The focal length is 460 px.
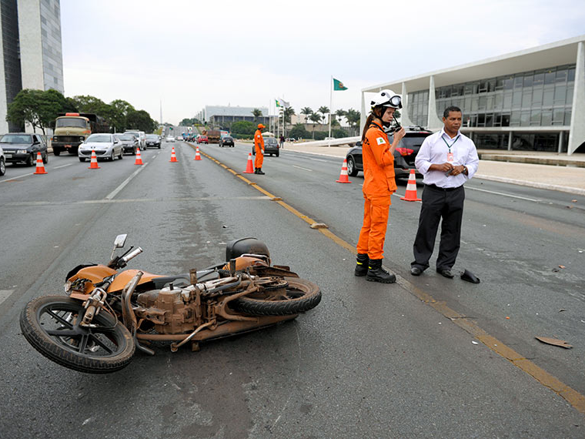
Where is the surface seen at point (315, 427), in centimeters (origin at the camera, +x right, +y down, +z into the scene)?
(13, 117, 261)

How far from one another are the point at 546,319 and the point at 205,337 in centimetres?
309

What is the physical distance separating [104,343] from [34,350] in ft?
1.98

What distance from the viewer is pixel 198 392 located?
9.71ft

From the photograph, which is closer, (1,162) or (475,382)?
(475,382)

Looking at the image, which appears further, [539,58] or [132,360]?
[539,58]

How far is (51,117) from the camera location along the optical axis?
74.7 m

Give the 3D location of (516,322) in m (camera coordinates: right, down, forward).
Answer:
(2.01, 0.92, 4.12)

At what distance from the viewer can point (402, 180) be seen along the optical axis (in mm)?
15648

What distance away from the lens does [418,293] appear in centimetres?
484

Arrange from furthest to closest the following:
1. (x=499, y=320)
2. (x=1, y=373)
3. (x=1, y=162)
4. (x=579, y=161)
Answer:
(x=579, y=161) > (x=1, y=162) > (x=499, y=320) > (x=1, y=373)

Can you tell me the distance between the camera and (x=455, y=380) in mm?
3102

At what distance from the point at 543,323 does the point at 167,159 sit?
91.7 ft

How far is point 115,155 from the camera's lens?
2770 cm

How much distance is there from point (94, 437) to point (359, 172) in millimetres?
17386

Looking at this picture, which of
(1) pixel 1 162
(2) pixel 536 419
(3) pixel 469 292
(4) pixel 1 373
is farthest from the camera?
(1) pixel 1 162

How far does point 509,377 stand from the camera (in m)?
3.15

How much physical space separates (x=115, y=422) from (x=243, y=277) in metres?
1.31

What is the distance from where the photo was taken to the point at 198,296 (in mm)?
3328

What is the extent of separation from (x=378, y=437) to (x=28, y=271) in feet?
15.4

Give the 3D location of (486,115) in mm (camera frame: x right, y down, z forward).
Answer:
(23694, -12707, 55853)

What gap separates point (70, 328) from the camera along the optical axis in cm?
312

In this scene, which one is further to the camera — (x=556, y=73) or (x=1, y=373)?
(x=556, y=73)
